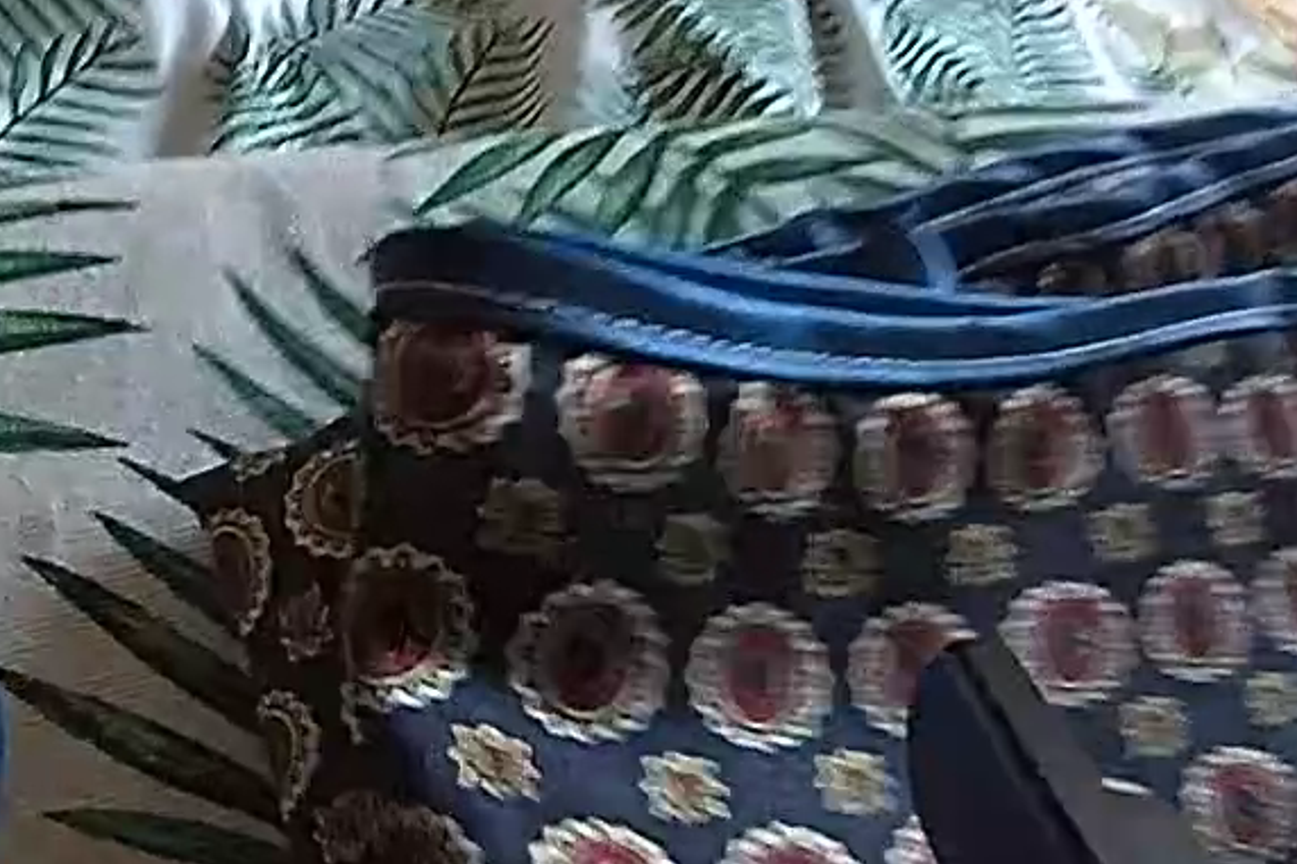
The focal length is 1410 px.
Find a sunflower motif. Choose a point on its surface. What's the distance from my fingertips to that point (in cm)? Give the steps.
Where the fingertips would meet: at (446, 674), depth ≈ 13.1 cm
Sunflower motif: at (592, 681), depth ≈ 13.5 cm
Ahead = object depth - fingertip depth = 13.5 - 13.1 = 0.4 cm
Right of the fingertips ≈ 1.4 cm
Down from the fingertips ≈ 0.2 cm
Total distance = sqrt(ahead^2 + right^2 + down^2) = sqrt(0.4^2 + 1.4^2 + 0.2^2) = 1.5 cm
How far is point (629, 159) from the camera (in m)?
0.220
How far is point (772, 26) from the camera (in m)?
0.569
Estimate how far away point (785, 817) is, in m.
0.129
